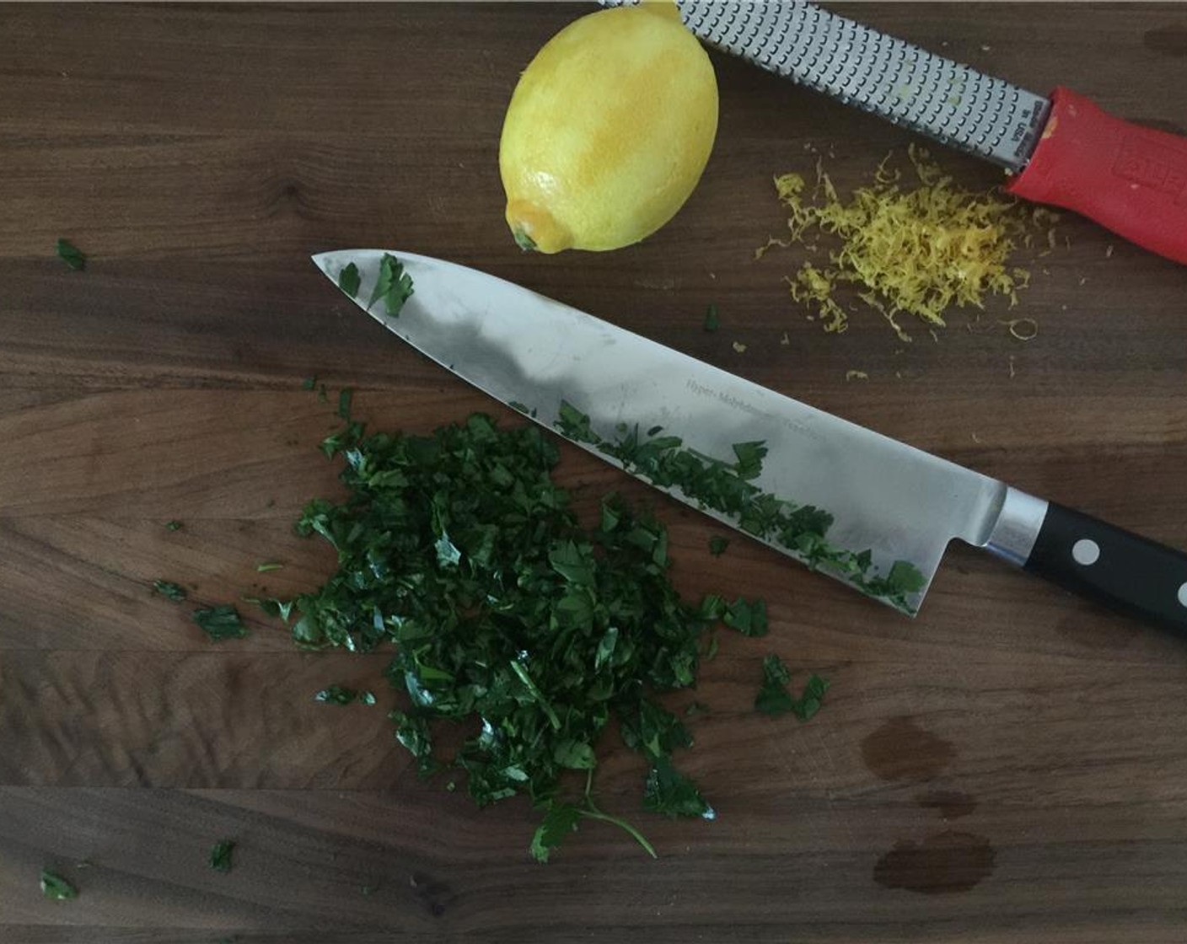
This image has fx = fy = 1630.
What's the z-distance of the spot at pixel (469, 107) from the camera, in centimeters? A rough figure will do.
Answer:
The depth is 49 centimeters.
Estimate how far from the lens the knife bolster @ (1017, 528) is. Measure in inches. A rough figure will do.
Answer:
It's roughly 18 inches from the lens.
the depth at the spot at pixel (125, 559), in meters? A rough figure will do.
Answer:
Depth: 0.48 meters.
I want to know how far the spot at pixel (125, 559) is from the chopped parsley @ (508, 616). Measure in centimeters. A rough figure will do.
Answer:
That's roughly 12 centimeters.
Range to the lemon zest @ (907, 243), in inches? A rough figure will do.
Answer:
Estimated at 19 inches.
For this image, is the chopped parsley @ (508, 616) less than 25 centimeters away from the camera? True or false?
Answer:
false
